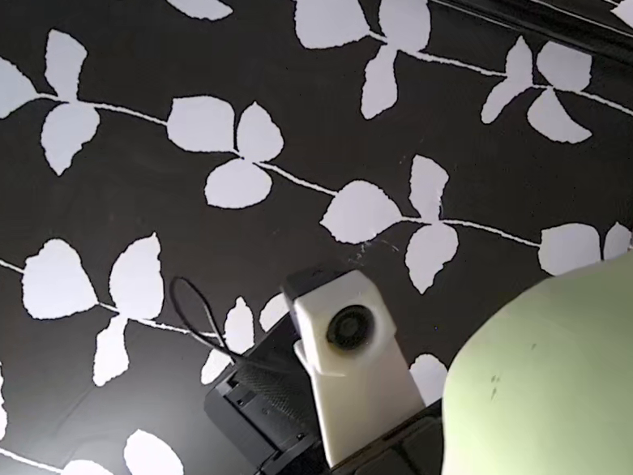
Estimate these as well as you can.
Operator: Need depth of point (427, 178) from the camera.
Options: 171.9 centimetres | 47.0 centimetres | 72.4 centimetres | 111.6 centimetres
Robot: 72.4 centimetres
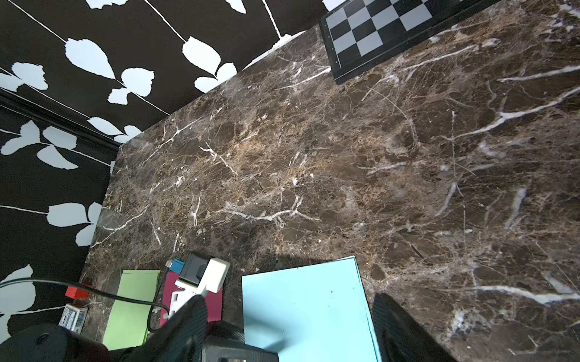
Operator: Need depth of point (271, 30) from the camera.
Options: 13.5 centimetres | 20.3 centimetres | 30.5 centimetres | 45.9 centimetres
Robot: 45.9 centimetres
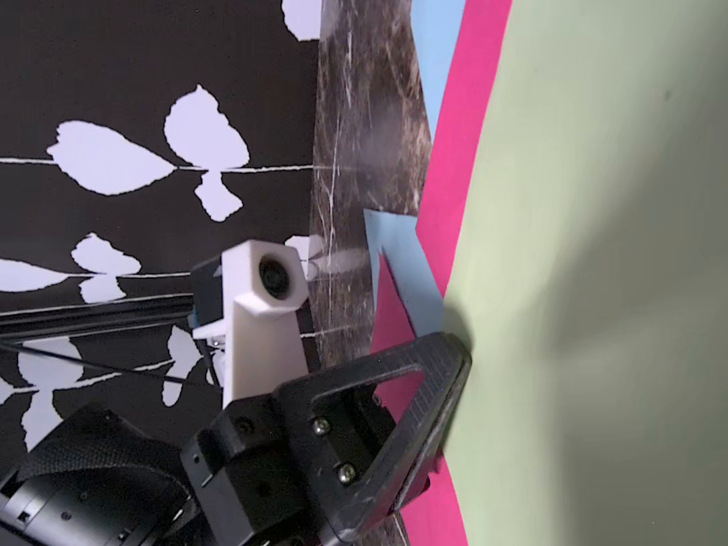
Operator: Need depth of point (334, 211) from the camera.
Options: 44.3 centimetres | 62.8 centimetres
Robot: 44.3 centimetres
